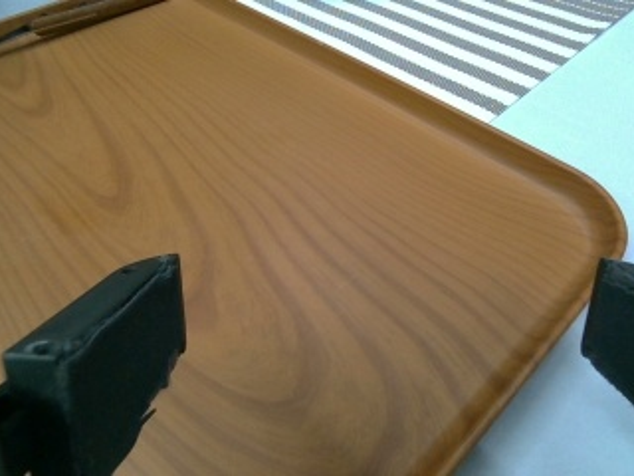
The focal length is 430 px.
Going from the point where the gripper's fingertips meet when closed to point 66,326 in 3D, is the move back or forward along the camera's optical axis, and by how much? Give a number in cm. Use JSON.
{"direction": "back", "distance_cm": 4.9}

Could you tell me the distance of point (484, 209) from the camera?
0.177 metres

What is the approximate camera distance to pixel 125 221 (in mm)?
190

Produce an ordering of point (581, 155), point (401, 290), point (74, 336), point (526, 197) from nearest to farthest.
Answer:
point (74, 336)
point (401, 290)
point (526, 197)
point (581, 155)

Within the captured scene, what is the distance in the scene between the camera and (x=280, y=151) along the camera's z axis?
0.692 ft

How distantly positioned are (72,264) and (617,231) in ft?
0.700

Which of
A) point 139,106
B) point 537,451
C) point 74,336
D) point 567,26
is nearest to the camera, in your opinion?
point 74,336

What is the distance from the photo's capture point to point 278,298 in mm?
159

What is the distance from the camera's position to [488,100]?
23.2 centimetres

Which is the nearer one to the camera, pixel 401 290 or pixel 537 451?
pixel 537 451

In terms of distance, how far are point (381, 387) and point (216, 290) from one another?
0.230 ft

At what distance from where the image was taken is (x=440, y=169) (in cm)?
19.4

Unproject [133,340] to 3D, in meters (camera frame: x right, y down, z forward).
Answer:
(-0.029, 0.016, 0.070)

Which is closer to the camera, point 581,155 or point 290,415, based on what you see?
point 290,415

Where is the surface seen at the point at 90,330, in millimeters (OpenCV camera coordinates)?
(-32, 13, 62)

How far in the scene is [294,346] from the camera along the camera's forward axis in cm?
14.7

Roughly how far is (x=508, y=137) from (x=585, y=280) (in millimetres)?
73

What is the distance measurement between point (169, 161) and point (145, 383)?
0.518ft

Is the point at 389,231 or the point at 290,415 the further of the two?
the point at 389,231

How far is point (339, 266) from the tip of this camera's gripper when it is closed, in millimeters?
55

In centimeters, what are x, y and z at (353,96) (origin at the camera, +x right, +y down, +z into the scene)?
(2.0, -7.8, 23.5)

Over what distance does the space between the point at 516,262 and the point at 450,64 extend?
0.495 ft

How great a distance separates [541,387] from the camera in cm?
13.4

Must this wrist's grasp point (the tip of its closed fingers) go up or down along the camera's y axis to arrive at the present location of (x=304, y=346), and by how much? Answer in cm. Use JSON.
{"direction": "down", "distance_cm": 3.0}

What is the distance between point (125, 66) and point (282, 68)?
101 millimetres

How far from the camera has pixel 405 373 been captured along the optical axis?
13.7cm

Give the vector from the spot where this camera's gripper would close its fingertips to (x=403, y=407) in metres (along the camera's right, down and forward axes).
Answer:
(0.012, 0.046, 0.019)
